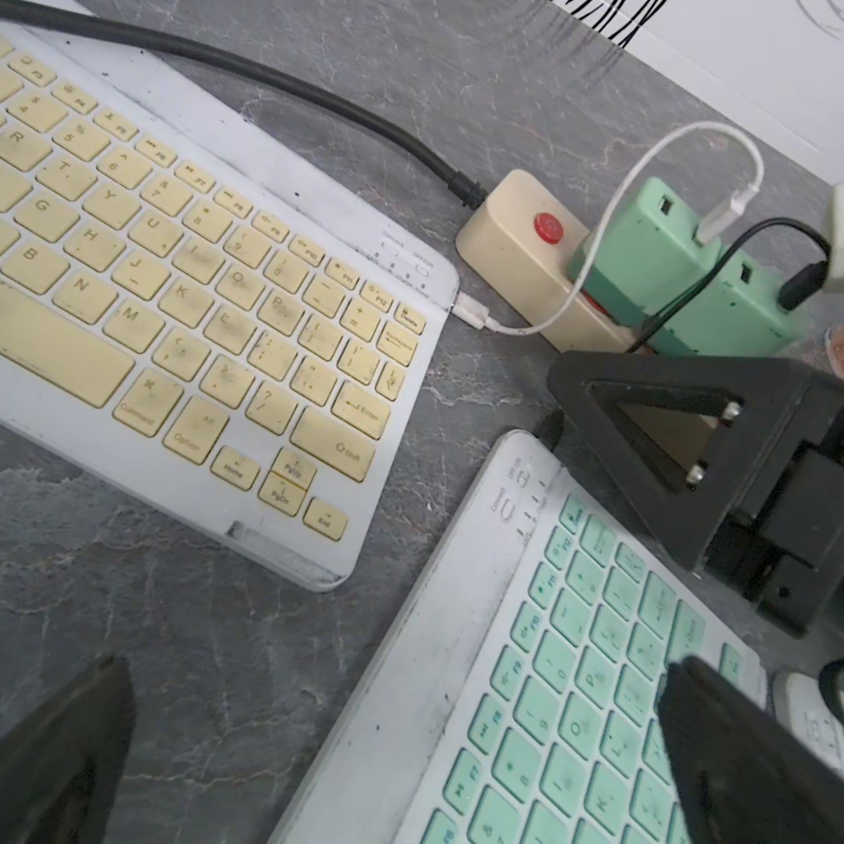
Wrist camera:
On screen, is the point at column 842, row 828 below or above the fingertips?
below
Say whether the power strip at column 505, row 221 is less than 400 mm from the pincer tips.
yes
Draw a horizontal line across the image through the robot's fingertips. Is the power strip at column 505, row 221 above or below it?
above
